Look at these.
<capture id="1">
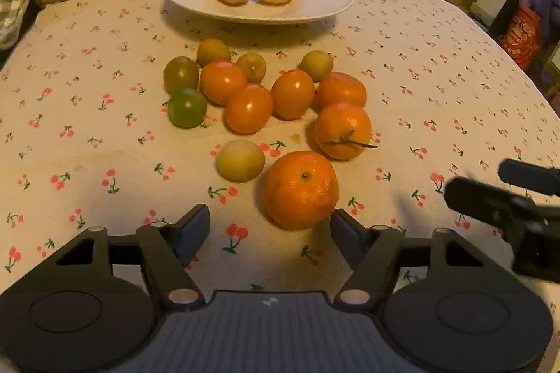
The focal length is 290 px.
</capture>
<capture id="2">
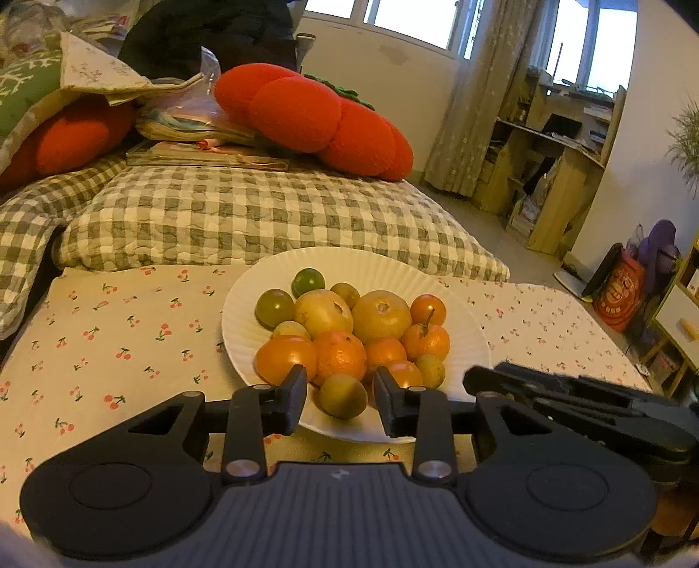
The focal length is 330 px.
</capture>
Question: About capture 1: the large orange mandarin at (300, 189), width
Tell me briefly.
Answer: About 4.1 cm.

